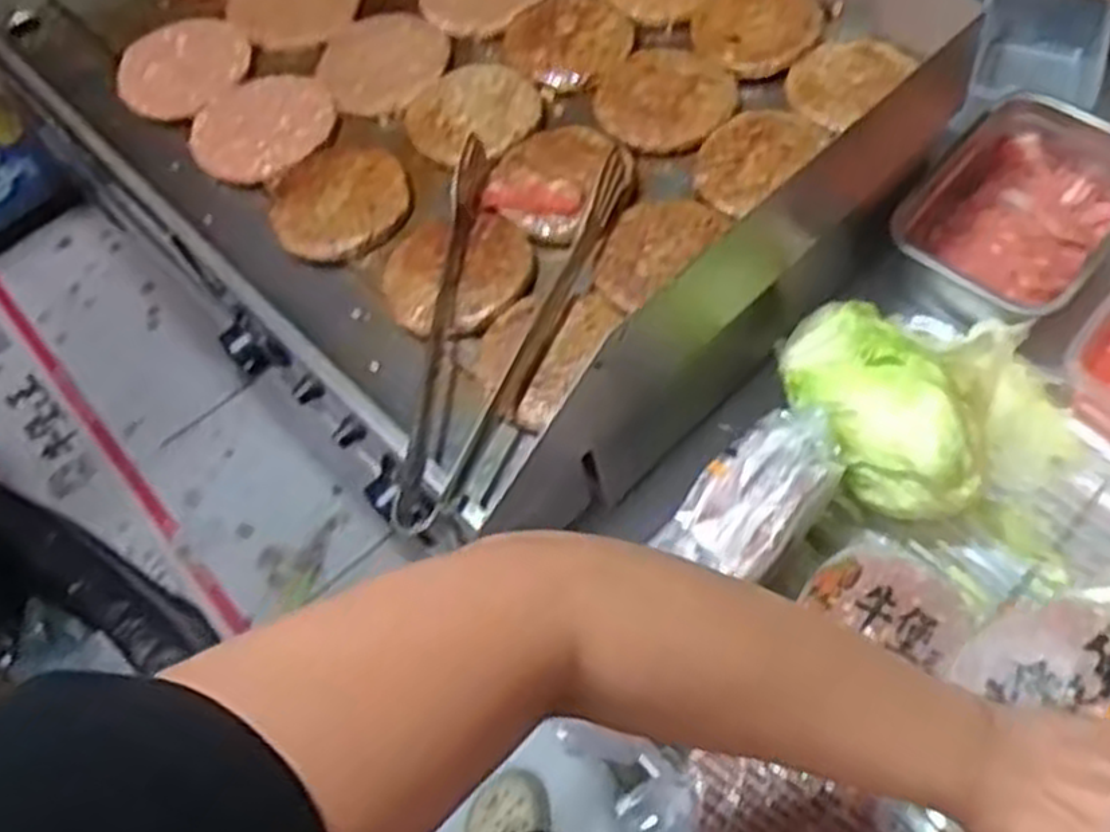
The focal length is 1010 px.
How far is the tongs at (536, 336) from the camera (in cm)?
63.5
